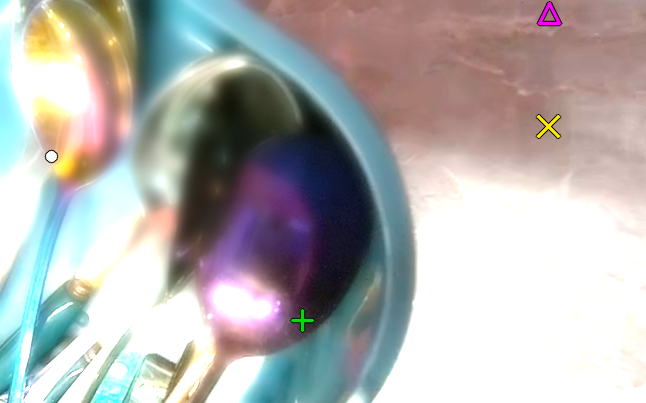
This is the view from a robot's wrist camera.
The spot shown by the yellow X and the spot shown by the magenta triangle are 1in apart.
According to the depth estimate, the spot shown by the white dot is 6in from the camera.
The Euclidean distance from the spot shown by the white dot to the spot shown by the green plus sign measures 4in.
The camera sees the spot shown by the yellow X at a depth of 6in.
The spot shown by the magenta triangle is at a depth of 6in.
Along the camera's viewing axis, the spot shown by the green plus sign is 5in out.
